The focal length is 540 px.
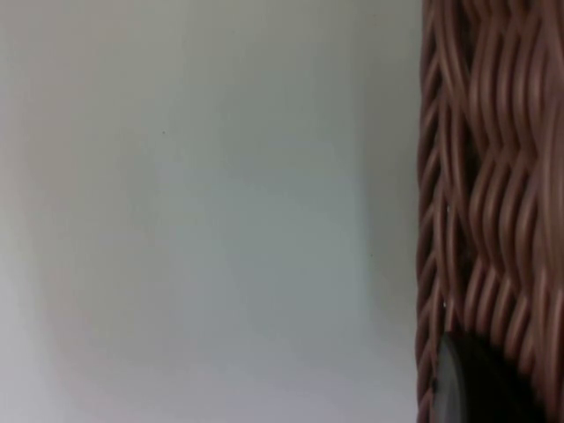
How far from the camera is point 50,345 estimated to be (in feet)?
0.802

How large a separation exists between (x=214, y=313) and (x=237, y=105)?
0.104 m

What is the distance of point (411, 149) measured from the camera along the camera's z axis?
301 millimetres

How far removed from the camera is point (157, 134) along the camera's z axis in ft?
0.809

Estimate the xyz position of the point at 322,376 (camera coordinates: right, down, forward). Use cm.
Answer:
(2.1, 8.8, 30.5)

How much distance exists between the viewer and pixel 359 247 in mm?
300

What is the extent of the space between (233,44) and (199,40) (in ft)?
0.053

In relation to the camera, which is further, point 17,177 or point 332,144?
point 332,144

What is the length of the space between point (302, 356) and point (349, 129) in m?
0.126

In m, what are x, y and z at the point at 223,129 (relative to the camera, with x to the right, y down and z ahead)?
(-0.030, -0.044, 0.258)

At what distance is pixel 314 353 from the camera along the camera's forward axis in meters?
0.301

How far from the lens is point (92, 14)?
22.9 centimetres

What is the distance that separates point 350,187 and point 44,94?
154 millimetres

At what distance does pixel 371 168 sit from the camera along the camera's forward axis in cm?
29.5

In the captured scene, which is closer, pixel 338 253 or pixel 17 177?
pixel 17 177

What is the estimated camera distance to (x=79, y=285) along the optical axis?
0.244 metres

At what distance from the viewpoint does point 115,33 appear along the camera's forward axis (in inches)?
9.19

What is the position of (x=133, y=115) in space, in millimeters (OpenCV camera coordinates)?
(-68, -47, 241)

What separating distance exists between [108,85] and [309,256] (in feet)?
0.425
